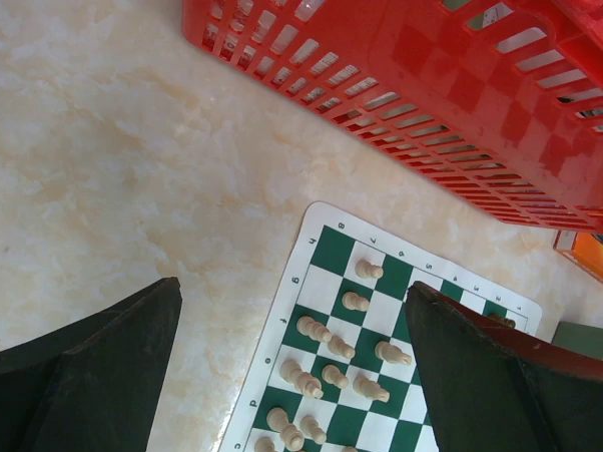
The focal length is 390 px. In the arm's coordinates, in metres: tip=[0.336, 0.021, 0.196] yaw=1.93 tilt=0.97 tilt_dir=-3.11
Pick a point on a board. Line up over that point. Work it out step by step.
Board: at (390, 433)
Going straight down, the gripper lands at: (200, 271)
Offset right in the image ≈ 0.187 m
Offset up in the image ≈ -0.165 m
Image right, in the arm's axes = (cos(yaw), sin(yaw)) = (cos(1.93), sin(1.93)) = (-0.352, 0.936)
Image up, in the arm's axes = (-sin(yaw), cos(yaw)) = (-0.936, -0.352)
Move = offset right · image right + offset up · image up = 0.187 · (-0.352, 0.936) + (-0.165) · (-0.936, -0.352) = (0.089, 0.233) m
Goal = tip + move = (0.336, 0.021) + (0.089, 0.233) = (0.425, 0.254) m
Length of the move = √(0.089² + 0.233²) = 0.249 m
Lined up before the move (within 0.02 m)? 0.249 ≥ 0.02, so no
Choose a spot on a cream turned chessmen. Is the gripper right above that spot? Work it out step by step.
Cream turned chessmen: at (292, 373)
Going straight down, the gripper lands at: (200, 271)
Offset right in the image ≈ 0.075 m
Offset up in the image ≈ -0.086 m
Image right, in the arm's axes = (cos(yaw), sin(yaw)) = (cos(1.93), sin(1.93)) = (-0.352, 0.936)
Image up, in the arm's axes = (-sin(yaw), cos(yaw)) = (-0.936, -0.352)
Move = offset right · image right + offset up · image up = 0.075 · (-0.352, 0.936) + (-0.086) · (-0.936, -0.352) = (0.054, 0.100) m
Goal = tip + move = (0.336, 0.021) + (0.054, 0.100) = (0.390, 0.121) m
Length of the move = √(0.054² + 0.100²) = 0.114 m
Lined up (within 0.02 m)? 0.114 ≥ 0.02, so no
